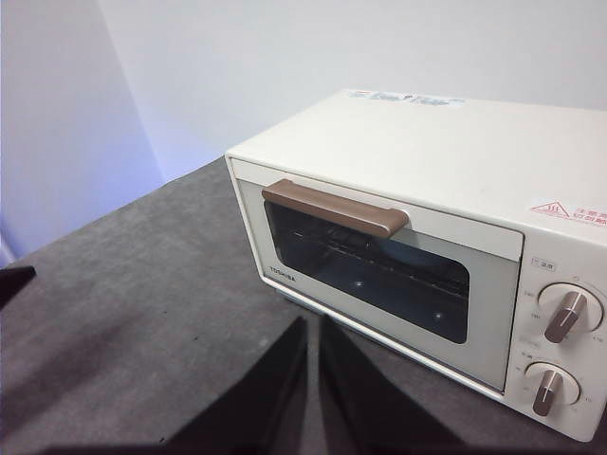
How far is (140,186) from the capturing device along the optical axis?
3.881 feet

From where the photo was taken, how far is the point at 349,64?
73.3 centimetres

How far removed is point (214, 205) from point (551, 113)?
1.840 ft

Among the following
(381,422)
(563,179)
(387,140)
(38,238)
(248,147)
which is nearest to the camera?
(381,422)

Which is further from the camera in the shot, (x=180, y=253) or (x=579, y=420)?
(x=180, y=253)

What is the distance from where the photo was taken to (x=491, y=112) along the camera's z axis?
1.366ft

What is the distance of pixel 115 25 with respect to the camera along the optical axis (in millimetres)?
1009

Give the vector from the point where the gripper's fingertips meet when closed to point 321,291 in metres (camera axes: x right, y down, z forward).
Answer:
(0.011, 0.042, 0.346)

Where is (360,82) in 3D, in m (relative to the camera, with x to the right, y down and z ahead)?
(0.086, -0.248, 0.739)

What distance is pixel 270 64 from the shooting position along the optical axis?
0.814m

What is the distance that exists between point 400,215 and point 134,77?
0.970 metres

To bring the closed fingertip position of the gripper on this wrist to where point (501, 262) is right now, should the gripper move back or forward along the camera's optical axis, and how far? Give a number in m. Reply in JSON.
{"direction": "forward", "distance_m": 0.162}

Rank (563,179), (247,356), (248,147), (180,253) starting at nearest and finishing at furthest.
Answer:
(563,179), (248,147), (247,356), (180,253)

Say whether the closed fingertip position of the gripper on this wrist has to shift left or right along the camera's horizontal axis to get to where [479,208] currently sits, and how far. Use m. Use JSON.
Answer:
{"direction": "right", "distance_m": 0.110}

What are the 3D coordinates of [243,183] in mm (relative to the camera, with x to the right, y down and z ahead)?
(-72, -45, 453)

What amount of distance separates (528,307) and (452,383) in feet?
0.500

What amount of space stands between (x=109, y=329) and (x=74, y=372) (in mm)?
66

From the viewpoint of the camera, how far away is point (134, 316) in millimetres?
555

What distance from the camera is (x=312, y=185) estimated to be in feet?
1.219

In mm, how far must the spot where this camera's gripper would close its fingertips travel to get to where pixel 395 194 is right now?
209

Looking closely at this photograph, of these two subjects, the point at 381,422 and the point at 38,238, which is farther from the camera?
the point at 38,238

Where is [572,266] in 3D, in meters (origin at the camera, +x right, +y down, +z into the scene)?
(0.153, 0.024, 0.252)

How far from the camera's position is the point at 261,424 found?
71mm

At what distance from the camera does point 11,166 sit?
39.46 inches

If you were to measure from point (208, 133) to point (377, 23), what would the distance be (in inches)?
19.40

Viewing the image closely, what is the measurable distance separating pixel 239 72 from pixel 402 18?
0.354 meters

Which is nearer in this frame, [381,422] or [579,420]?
[381,422]
